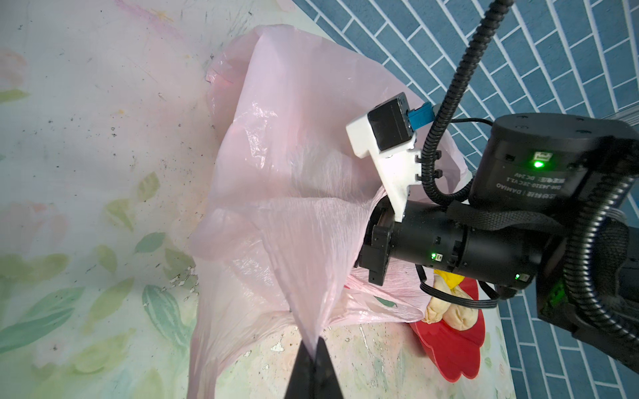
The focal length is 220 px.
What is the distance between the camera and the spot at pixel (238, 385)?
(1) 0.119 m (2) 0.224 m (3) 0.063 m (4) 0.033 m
2

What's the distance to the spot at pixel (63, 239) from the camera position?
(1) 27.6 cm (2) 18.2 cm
2

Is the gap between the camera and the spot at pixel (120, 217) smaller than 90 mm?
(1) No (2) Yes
1

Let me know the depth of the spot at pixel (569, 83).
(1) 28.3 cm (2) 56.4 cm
2

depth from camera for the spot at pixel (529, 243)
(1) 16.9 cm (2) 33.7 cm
1

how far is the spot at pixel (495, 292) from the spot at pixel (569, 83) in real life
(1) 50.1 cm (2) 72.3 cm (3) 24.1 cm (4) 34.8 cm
2

